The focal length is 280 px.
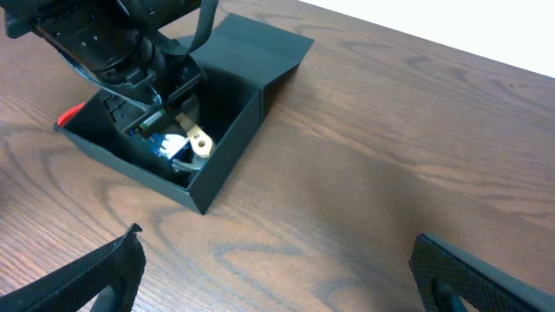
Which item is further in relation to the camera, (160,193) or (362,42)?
(362,42)

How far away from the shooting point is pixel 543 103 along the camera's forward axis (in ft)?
1.694

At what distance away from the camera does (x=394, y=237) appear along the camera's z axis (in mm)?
377

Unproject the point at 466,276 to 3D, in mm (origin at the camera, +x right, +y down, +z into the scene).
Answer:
(47, 30, 68)

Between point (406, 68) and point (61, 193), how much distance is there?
62.2 centimetres

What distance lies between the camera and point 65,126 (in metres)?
0.356

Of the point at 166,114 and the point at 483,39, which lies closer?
the point at 166,114

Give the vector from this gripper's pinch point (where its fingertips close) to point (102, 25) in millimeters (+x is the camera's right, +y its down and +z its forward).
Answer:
(-124, -128, 106)

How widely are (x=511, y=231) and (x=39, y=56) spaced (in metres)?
0.837

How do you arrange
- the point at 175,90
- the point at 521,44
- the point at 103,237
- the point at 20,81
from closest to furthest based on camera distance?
the point at 175,90 → the point at 103,237 → the point at 20,81 → the point at 521,44

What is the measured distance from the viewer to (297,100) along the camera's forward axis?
19.55 inches

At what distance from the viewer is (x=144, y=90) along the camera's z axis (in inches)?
9.98

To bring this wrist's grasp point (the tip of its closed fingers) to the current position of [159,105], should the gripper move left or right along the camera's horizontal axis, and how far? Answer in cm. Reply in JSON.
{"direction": "left", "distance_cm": 10.9}

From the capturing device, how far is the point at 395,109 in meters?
0.494

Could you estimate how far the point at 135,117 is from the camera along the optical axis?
0.273 metres

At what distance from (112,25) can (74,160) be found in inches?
11.60

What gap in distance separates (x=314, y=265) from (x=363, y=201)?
0.117 meters

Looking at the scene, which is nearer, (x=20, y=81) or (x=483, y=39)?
(x=20, y=81)

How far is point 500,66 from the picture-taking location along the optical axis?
22.23 inches

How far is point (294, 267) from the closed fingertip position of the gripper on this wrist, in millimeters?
280

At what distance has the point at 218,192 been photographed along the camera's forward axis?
0.400m

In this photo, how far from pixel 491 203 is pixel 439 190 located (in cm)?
7.5

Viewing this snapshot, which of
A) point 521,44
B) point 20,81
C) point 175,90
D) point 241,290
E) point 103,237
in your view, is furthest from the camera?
point 521,44

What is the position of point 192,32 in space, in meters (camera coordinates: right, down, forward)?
(-0.170, -0.253, 0.581)

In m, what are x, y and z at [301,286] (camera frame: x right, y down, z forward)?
(0.032, 0.161, 0.342)

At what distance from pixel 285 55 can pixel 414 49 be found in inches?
10.62

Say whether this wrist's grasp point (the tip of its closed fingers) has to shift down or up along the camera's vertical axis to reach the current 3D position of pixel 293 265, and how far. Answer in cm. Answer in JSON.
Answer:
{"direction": "down", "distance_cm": 10.5}
